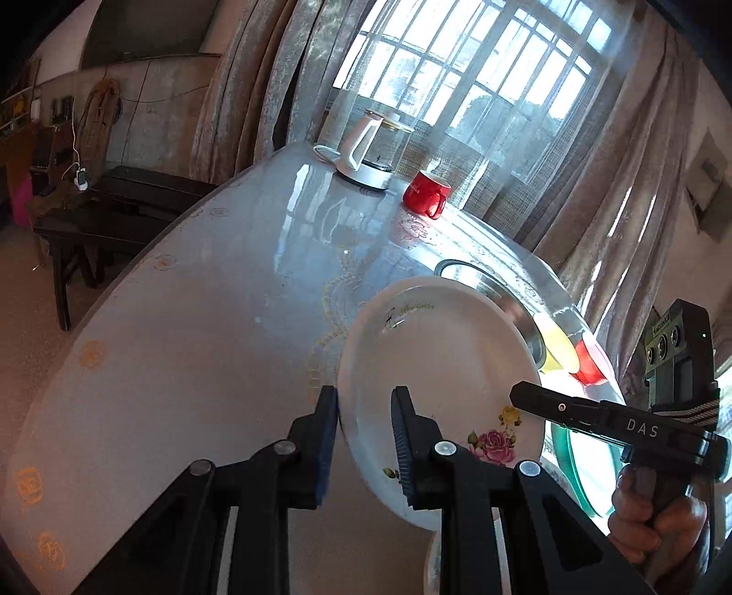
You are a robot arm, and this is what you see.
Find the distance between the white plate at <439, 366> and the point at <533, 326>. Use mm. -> 248 mm
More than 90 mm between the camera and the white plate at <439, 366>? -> yes
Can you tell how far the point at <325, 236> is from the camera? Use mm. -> 369 mm
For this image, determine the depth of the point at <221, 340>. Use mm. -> 207 mm
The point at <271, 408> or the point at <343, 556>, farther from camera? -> the point at <271, 408>
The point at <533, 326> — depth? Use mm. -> 335 mm
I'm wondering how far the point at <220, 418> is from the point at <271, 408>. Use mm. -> 38 mm
